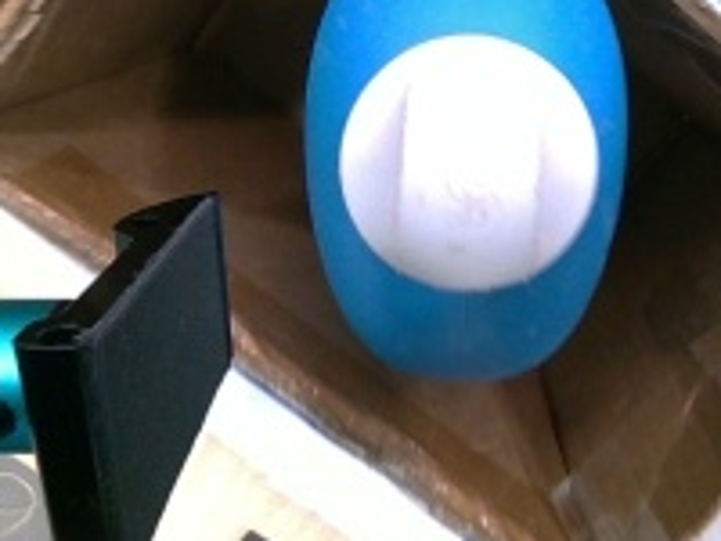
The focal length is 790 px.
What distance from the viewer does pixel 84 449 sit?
0.072 metres

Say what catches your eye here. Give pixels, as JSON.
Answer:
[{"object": "round white cap", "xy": [470, 167]}]

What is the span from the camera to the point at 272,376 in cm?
14.3

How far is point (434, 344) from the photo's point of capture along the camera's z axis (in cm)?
12.7

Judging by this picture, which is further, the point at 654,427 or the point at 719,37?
the point at 654,427

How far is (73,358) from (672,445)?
0.134 meters

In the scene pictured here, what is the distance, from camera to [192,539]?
0.372 metres

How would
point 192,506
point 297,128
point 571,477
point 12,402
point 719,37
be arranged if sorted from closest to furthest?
point 12,402
point 719,37
point 571,477
point 297,128
point 192,506

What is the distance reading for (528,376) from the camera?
0.227m

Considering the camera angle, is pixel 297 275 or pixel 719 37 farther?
pixel 297 275

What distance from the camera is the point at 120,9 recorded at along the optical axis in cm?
17.1

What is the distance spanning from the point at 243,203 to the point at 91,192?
4.8cm

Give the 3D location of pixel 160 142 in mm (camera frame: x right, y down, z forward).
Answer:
(-48, -31, 191)

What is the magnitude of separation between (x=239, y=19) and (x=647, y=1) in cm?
18.0

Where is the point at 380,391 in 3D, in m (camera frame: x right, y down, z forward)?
(0.004, 0.024, 0.161)

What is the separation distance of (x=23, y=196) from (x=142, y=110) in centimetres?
6.9

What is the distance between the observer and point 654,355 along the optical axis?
19.1cm

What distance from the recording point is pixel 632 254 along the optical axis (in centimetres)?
24.0
